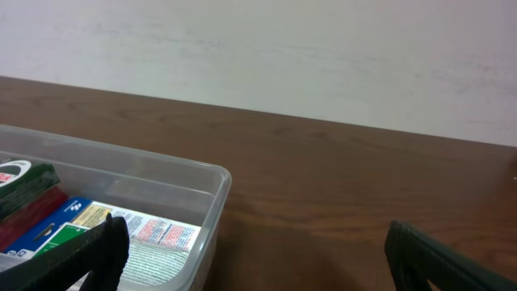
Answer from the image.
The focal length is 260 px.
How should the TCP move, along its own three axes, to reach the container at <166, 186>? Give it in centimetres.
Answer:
It's 9.6 cm left, 8.3 cm down and 15.9 cm forward in the gripper's frame.
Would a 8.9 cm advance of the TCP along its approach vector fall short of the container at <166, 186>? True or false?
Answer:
True.
